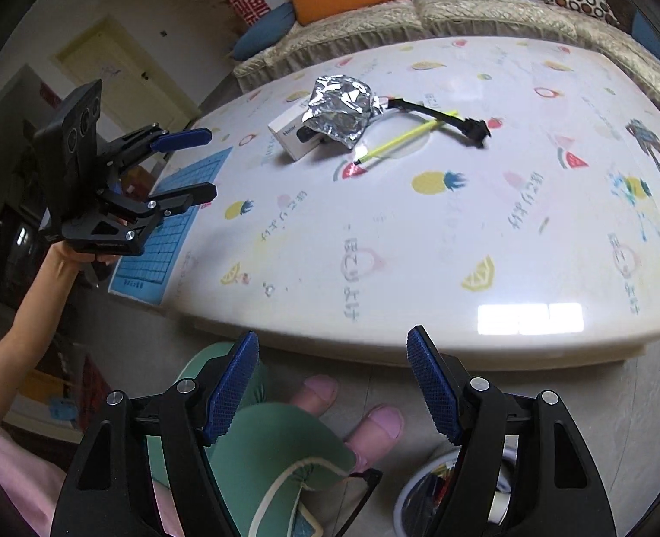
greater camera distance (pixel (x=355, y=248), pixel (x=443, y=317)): Pixel (x=355, y=248)
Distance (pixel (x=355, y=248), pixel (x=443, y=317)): 109 mm
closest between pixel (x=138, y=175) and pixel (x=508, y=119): Pixel (x=508, y=119)
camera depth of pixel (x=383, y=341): 212 mm
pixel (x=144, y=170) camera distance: 1926 mm
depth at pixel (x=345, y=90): 308 mm
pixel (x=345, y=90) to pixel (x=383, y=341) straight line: 323 mm
